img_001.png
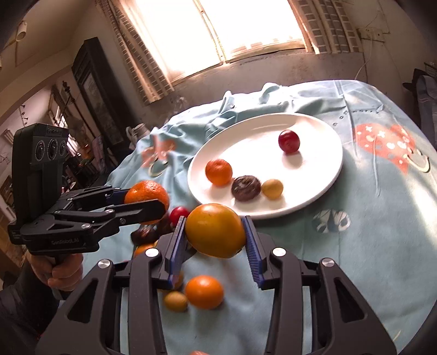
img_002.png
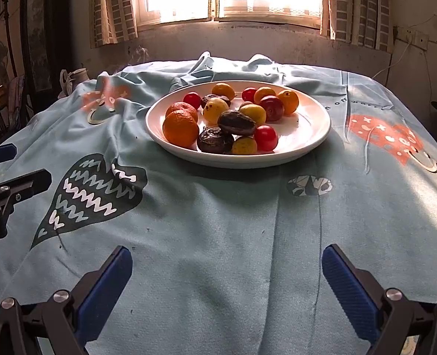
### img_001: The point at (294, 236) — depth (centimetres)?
16.4

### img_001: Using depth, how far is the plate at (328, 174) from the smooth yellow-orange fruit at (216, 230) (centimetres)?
16.3

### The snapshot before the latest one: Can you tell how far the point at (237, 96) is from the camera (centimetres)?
59.2

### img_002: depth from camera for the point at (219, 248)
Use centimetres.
15.6

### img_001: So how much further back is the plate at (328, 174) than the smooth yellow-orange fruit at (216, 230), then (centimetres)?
7.8

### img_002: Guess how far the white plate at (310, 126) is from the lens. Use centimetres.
29.8

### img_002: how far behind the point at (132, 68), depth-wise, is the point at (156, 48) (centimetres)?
43.7

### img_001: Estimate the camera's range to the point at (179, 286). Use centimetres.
16.5

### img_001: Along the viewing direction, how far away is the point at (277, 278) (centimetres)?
6.3

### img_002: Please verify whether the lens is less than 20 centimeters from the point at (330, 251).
yep

